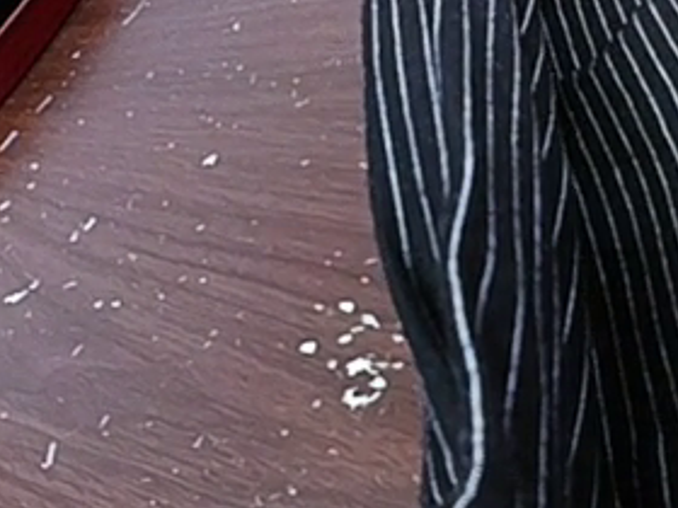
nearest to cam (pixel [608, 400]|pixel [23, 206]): Pixel [608, 400]
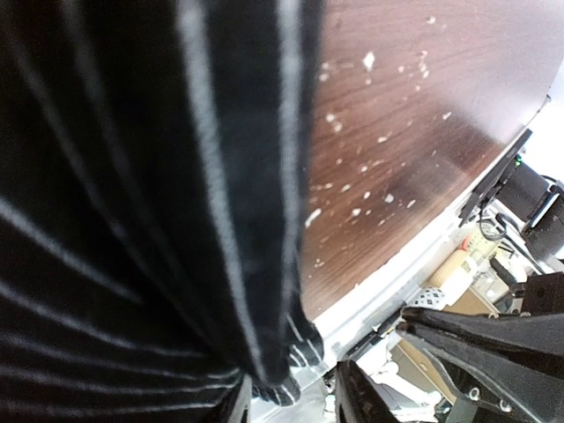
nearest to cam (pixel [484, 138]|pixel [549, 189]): Pixel [484, 138]
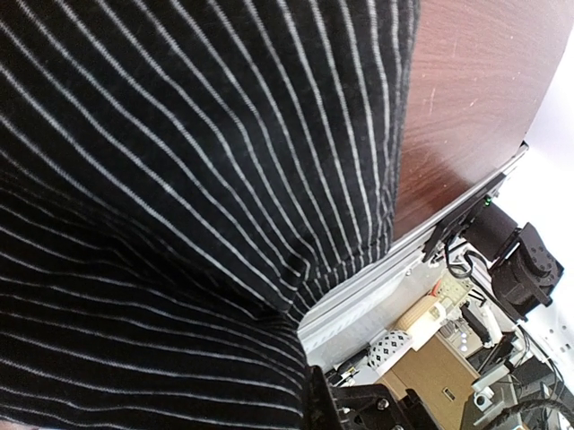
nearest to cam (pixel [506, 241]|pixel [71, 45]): Pixel [71, 45]
